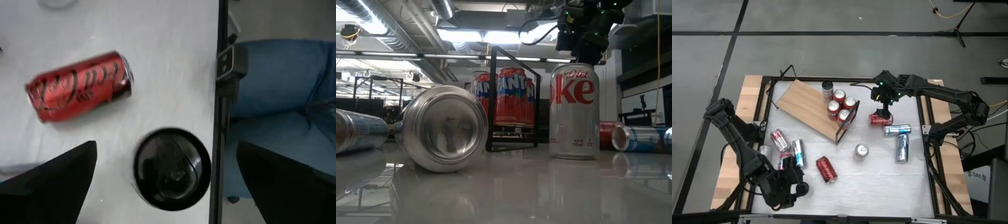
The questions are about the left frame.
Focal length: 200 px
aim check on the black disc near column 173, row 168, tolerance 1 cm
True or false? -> false
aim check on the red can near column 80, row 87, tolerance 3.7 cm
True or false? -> false
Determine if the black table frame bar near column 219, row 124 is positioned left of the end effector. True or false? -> false
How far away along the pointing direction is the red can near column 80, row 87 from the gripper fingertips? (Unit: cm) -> about 12.6 cm
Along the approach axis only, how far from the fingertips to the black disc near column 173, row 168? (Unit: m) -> about 0.019 m
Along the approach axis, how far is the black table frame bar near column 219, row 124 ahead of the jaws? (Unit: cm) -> about 19.5 cm
